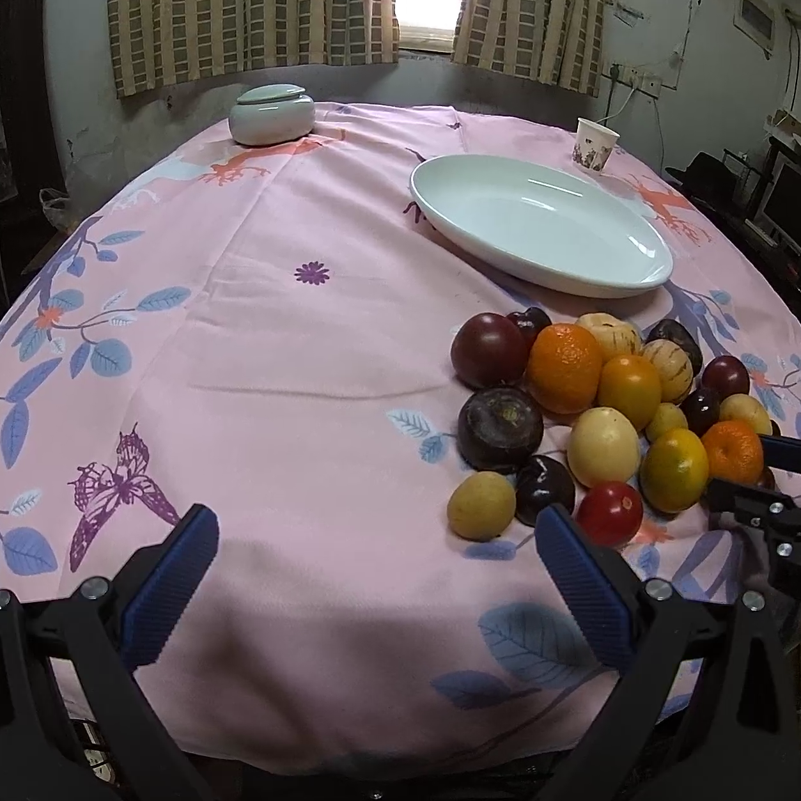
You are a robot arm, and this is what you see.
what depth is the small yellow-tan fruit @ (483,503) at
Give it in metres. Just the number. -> 0.144
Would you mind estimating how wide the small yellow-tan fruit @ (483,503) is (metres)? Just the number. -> 0.030
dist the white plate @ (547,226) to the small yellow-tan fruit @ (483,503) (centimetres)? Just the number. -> 30.0
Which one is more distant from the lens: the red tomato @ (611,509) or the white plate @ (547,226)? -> white plate
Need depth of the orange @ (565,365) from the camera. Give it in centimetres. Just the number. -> 17.4
